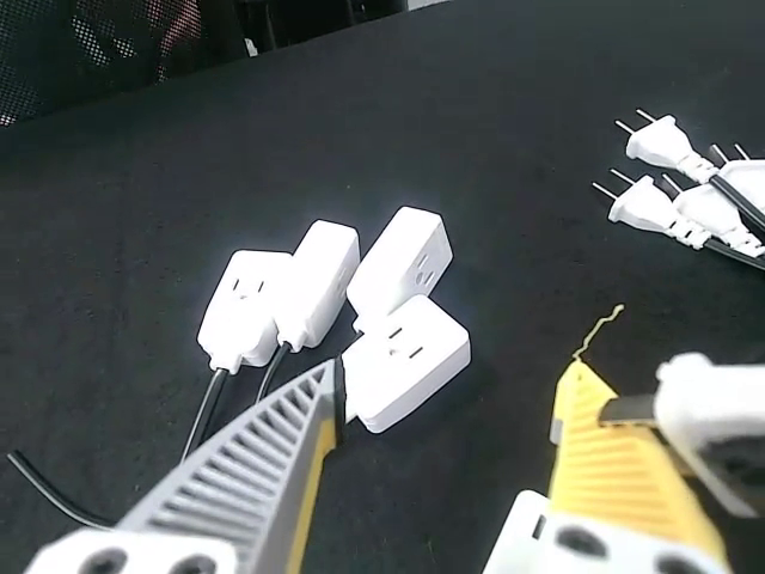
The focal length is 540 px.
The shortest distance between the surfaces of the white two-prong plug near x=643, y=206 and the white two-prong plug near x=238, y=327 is 0.159 meters.
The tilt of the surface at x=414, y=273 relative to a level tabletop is 84°.
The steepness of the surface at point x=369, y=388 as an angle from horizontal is 6°.
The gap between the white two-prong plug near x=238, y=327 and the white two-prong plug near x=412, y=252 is 0.034 meters.
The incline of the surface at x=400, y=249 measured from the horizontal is 1°.
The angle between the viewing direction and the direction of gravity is 42°.
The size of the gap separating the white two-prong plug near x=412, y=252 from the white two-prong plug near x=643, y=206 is 0.085 meters.
